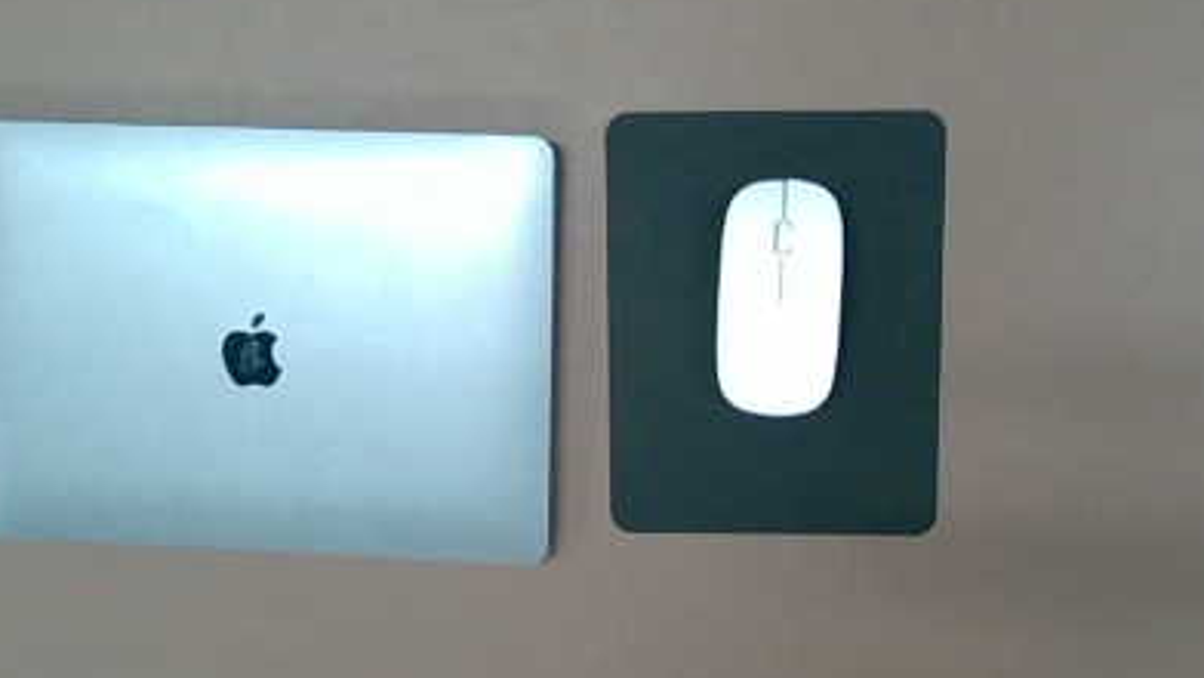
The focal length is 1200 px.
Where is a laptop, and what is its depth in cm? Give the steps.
Position in the image: (238, 337)
Endpoints: (241, 546), (253, 130)
Size in the image = √((253 - 241)² + (546 - 130)²) = 416 px
Actual size ≈ 20.9 cm
Depth = focal length · actual size / size in the image = 1200 · 20.9 / 416 = 60.3 cm
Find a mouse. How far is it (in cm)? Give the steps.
Position in the image: (780, 291)
Endpoints: (774, 417), (786, 180)
Size in the image = √((786 - 774)² + (417 - 180)²) = 237 px
Actual size ≈ 11.4 cm
Depth = focal length · actual size / size in the image = 1200 · 11.4 / 237 = 57.7 cm
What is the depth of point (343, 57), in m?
0.58
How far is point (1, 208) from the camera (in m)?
0.59
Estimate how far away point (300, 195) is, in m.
0.58
